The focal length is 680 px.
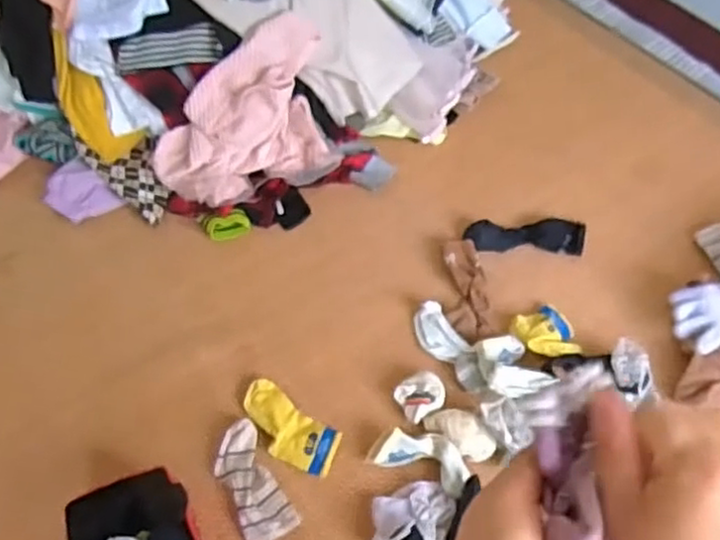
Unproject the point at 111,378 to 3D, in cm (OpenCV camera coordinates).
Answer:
(-35.3, 15.3, 96.6)

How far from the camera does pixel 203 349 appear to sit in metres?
0.981

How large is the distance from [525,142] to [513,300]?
309mm

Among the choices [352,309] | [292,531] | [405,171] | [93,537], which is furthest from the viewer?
[405,171]

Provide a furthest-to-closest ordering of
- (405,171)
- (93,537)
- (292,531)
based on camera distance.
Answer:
(405,171), (292,531), (93,537)

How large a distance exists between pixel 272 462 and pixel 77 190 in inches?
21.32

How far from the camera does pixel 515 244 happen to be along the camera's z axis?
3.389ft

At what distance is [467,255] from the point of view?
3.349 feet

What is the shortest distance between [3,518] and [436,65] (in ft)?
3.118

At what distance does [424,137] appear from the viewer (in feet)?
3.747

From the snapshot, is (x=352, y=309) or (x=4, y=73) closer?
(x=352, y=309)

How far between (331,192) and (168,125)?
0.296 m

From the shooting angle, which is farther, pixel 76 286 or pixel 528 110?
pixel 528 110

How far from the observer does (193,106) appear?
109.5 cm

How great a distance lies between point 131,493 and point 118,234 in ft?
1.460

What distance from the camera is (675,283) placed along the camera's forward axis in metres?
0.992

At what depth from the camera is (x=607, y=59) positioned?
1.212 meters

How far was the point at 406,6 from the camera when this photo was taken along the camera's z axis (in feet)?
3.885

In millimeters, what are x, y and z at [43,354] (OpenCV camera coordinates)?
(-458, 122, 980)

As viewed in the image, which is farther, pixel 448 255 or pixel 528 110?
pixel 528 110

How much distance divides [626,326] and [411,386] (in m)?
0.321

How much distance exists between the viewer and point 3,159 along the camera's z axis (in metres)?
1.141

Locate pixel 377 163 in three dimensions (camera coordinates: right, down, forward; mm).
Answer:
(29, -175, 1123)
